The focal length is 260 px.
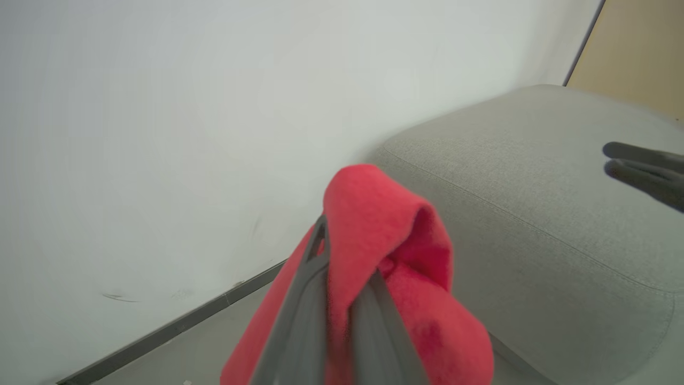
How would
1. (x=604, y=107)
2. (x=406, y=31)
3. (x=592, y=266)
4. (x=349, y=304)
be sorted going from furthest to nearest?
(x=604, y=107), (x=406, y=31), (x=592, y=266), (x=349, y=304)

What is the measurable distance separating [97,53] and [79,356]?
0.501 metres

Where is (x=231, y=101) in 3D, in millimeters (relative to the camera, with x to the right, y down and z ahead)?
(-163, -129, 390)

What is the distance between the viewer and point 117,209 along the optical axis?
36.4 cm

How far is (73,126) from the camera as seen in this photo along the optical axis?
0.291m

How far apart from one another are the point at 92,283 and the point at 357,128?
0.540 m

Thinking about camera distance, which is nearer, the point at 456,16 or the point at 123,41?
the point at 123,41

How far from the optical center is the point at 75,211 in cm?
33.1

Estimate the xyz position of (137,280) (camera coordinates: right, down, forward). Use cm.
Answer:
(-34.3, 15.7, 43.4)

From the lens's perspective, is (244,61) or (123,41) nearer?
(123,41)

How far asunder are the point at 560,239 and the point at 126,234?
0.622 m

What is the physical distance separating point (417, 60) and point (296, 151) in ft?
1.145

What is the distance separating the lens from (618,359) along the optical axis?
31.4cm

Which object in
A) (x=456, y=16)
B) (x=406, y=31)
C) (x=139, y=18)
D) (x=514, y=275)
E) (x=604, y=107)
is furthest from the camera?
(x=604, y=107)

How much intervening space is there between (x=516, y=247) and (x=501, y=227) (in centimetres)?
3.3

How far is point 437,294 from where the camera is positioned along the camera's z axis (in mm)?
93

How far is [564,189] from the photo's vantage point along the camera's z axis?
1.270 ft

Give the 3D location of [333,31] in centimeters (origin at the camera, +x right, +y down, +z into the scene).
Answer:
(-1.1, -26.0, 43.3)

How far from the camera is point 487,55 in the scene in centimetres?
76.4

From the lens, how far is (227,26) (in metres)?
0.340

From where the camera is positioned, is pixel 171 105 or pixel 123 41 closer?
pixel 123 41

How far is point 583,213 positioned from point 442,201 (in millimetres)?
191

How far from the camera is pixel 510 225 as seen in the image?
383 millimetres
